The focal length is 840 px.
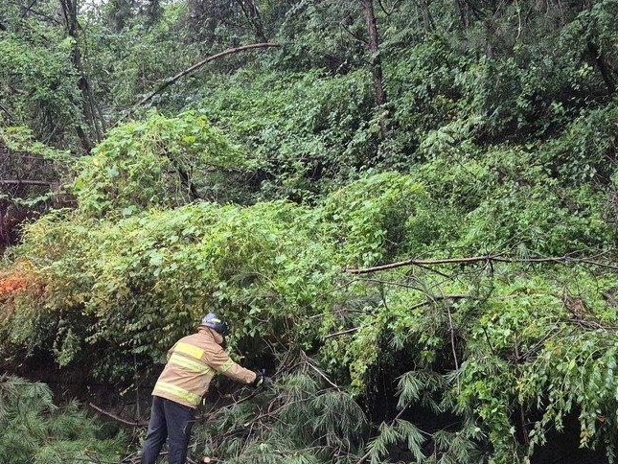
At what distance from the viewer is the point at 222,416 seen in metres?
7.97

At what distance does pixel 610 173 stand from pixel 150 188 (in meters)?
5.87

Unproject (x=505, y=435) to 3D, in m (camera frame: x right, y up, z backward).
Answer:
(1.46, -1.51, -6.10)

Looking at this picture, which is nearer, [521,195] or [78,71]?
[521,195]

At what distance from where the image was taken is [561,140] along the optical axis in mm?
11033

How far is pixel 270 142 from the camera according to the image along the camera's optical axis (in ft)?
44.8

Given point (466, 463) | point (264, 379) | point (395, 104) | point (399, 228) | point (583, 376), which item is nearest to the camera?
point (583, 376)

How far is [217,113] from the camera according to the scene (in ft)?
50.1

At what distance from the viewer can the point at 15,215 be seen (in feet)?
46.4

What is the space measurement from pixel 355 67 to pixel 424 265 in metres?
8.01

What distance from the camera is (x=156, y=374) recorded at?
9415 millimetres

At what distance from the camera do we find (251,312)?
7.91 m

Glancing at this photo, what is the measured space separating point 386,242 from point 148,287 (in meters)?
2.73

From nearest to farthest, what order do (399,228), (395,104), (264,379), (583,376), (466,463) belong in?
(583,376) → (466,463) → (264,379) → (399,228) → (395,104)

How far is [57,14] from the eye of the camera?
642 inches

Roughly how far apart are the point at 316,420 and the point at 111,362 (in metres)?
3.46

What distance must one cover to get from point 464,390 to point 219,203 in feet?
21.8

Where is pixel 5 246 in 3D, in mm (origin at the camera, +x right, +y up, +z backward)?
(-4967, -256, -13925)

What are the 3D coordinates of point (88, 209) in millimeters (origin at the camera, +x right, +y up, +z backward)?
(-2821, 280, -10895)

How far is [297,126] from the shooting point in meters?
13.8

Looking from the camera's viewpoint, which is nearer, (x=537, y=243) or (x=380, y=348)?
(x=380, y=348)

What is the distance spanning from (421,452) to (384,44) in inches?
335
